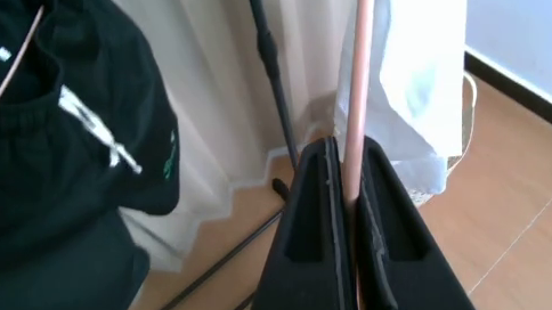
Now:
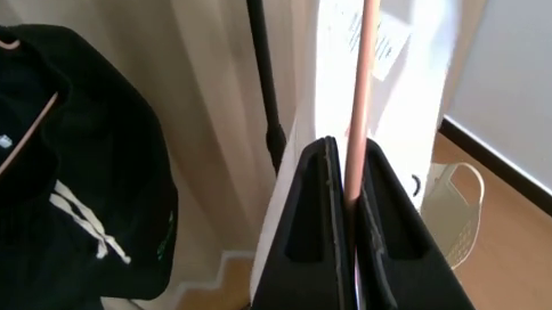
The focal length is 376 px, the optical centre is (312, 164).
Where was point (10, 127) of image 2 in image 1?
[5, 39]
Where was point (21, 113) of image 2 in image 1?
[12, 26]
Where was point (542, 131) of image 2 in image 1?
[533, 32]
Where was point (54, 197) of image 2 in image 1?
[63, 101]
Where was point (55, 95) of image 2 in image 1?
[41, 7]
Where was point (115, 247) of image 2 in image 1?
[126, 156]
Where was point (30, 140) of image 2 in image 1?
[27, 52]
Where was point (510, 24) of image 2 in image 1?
out of view
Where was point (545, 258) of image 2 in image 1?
[538, 158]
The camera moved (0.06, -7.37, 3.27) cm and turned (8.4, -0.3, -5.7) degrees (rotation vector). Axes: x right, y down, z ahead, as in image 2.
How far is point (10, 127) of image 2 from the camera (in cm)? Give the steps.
Match in image 1: (5, 39)
Lens distortion: small
Corrected for the turn = (5, 39) rotated by (-8.4, 0.3, 5.7) degrees = (32, 70)
Shift in y = 70 − 127 = -57 px
Pixels from centre = 70 − 164 = -94 px
Depth = (focal length × move down − pixels from centre × move ahead) / shift = (376 × (-7.37) − (-94) × 3.27) / (-57) = (-2771.12 − (-307.38)) / (-57) = -2463.74 / (-57) = 43.2 cm
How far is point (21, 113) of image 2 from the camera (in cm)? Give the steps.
Match in image 1: (12, 26)
Lens distortion: small
Corrected for the turn = (12, 26) rotated by (-8.4, 0.3, 5.7) degrees = (41, 59)
Shift in y = 59 − 113 = -54 px
Pixels from centre = 59 − 164 = -105 px
Depth = (focal length × move down − pixels from centre × move ahead) / shift = (376 × (-7.37) − (-105) × 3.27) / (-54) = (-2771.12 − (-343.35)) / (-54) = -2427.77 / (-54) = 45.0 cm
